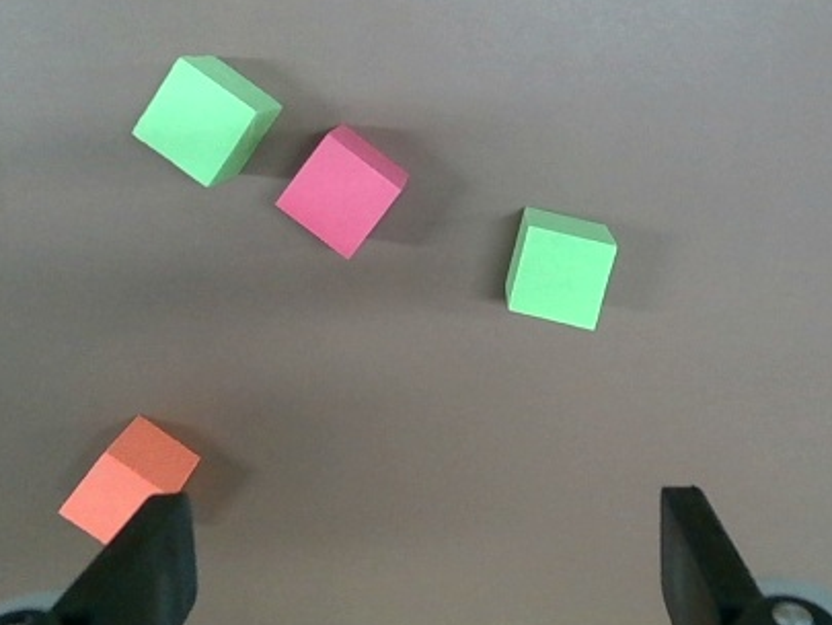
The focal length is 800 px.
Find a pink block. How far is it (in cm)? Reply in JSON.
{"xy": [342, 192], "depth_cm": 50.6}
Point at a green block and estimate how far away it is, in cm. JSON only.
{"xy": [210, 116], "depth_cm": 49.8}
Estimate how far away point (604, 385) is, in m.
0.601
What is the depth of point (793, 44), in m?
0.545
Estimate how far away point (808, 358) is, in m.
0.595
